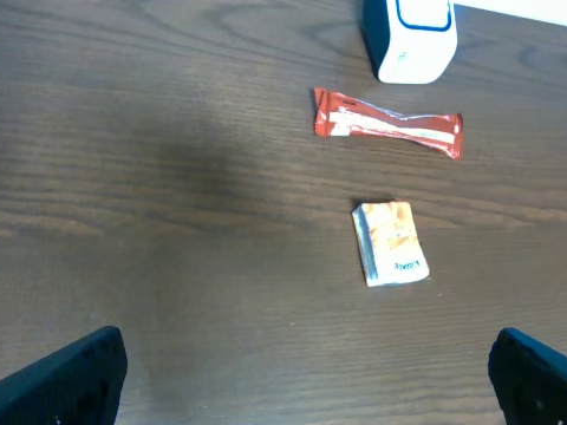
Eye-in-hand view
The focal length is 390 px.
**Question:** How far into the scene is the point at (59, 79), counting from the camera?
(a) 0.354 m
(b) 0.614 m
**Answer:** (a)

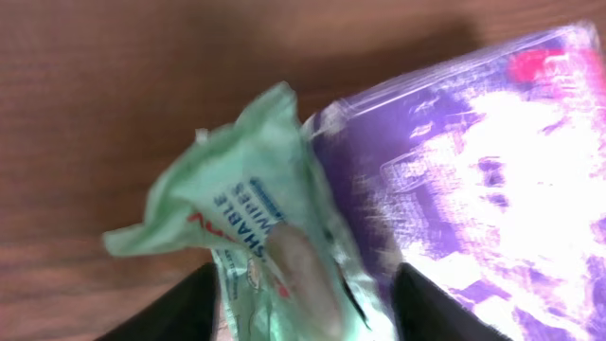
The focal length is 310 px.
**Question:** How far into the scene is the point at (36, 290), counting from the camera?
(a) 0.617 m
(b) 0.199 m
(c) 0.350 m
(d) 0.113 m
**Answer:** (d)

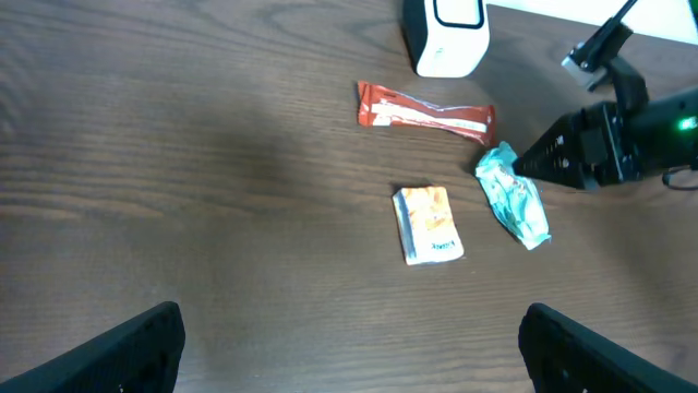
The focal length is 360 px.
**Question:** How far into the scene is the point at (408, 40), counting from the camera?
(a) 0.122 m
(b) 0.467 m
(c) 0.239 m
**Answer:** (b)

